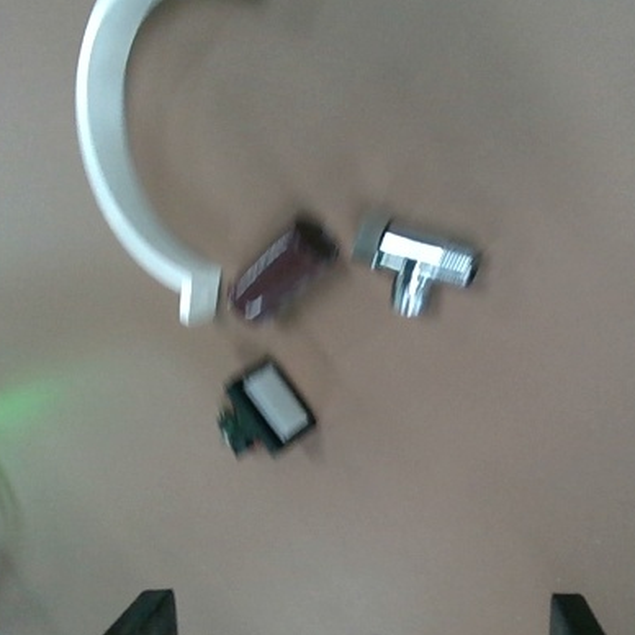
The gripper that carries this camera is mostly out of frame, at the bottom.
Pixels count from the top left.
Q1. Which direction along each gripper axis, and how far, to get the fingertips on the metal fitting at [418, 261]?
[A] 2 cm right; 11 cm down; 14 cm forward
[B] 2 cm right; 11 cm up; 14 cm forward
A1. B

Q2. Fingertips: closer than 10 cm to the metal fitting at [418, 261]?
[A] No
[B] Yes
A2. A

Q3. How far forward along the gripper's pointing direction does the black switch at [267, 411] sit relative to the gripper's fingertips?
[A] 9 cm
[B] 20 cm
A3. B

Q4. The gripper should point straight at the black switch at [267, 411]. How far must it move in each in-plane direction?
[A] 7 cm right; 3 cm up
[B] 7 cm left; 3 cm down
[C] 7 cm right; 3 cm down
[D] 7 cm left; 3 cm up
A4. D

